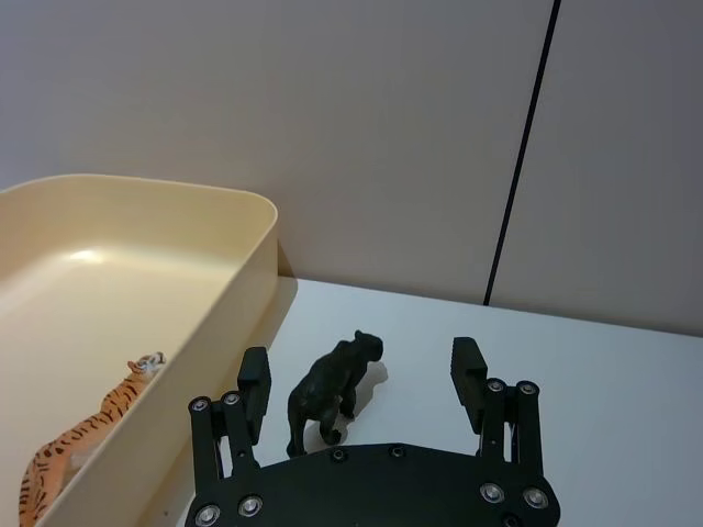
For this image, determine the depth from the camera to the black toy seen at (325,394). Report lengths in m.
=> 0.243 m
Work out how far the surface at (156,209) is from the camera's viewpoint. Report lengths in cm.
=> 40.7 cm
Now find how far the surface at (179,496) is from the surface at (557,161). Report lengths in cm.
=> 34.0 cm
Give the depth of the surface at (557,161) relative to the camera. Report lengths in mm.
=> 327 mm
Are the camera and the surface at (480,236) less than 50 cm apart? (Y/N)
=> Y
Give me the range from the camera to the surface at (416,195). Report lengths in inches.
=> 14.3 in
